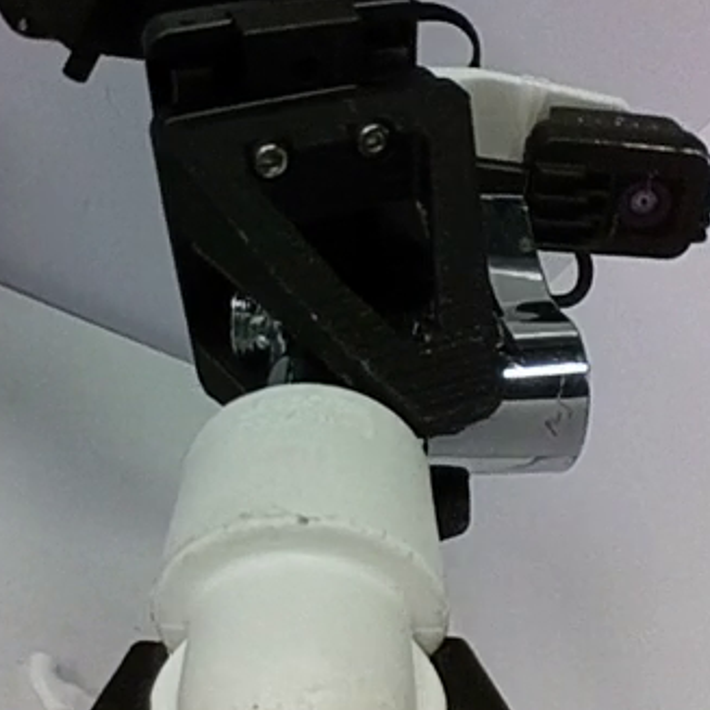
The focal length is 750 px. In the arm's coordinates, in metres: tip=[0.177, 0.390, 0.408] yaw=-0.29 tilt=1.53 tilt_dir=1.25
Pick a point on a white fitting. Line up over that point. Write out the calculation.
White fitting: pixel (300, 596)
Going straight down, the gripper lands at: (317, 666)
Gap right in the picture ≈ -0.017 m
Gap up in the picture ≈ -0.005 m, after correcting for the viewing angle (in raw pixels, the point is above the landing spot)
Picture right, in the arm's axes = (cos(yaw), sin(yaw)) = (cos(-0.29), sin(-0.29)) = (0.958, -0.286)
Picture up, in the arm's axes = (-sin(yaw), cos(yaw)) = (0.286, 0.958)
Move = gap right * picture right + gap up * picture up = -0.017 * (0.958, -0.286) + (-0.005) * (0.286, 0.958) = (-0.018, 0.000) m
Target = tip + move = (0.177, 0.390) + (-0.018, 0.000) = (0.159, 0.390) m
Distance to move = sqrt((-0.018)^2 + 0.000^2) = 0.018 m
Lined up before the move (within 0.02 m)? 0.018 < 0.02, so yes
